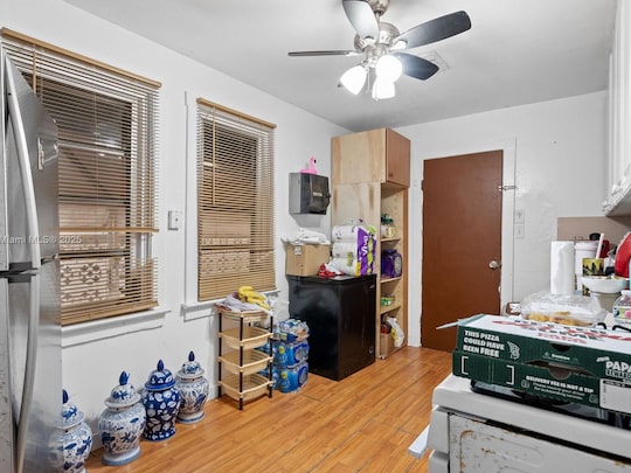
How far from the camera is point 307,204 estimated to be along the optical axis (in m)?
3.21

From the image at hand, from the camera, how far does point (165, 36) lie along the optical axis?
2204mm

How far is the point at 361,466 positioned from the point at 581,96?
342 centimetres

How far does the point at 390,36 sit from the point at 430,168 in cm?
215

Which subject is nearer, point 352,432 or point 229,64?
point 352,432

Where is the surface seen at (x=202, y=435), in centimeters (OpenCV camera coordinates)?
(-68, 120, 209)

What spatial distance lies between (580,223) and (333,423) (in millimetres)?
2652

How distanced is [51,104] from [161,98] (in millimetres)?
658

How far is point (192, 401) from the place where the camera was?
7.16ft

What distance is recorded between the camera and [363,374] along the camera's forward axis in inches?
123

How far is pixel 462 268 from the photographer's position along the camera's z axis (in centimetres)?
365

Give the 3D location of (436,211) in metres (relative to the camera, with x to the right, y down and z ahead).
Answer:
(1.28, -0.26, 3.79)

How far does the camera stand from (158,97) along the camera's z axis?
228 cm

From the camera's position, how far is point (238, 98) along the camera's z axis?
2.83m

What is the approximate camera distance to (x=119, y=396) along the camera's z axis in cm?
186

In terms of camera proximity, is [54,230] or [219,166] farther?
[219,166]

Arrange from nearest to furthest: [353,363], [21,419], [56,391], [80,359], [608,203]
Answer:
[21,419] → [56,391] → [80,359] → [608,203] → [353,363]

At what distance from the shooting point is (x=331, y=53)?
1886 mm

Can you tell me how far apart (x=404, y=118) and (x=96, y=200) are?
3.01 meters

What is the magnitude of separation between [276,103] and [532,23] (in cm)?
195

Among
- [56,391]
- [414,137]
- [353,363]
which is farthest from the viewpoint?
[414,137]

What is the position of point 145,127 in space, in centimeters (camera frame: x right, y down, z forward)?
(-108, -69, 220)
